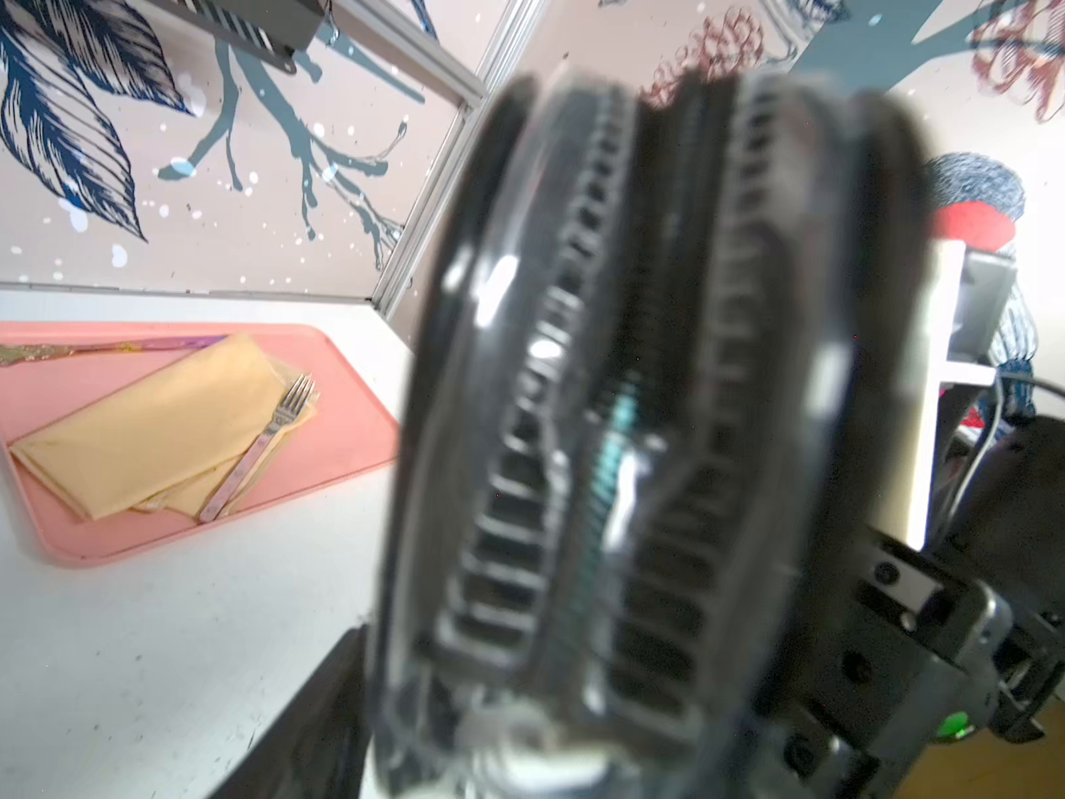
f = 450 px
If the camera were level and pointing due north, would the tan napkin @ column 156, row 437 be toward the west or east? West.
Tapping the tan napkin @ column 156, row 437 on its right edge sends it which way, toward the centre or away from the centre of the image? Away from the centre.
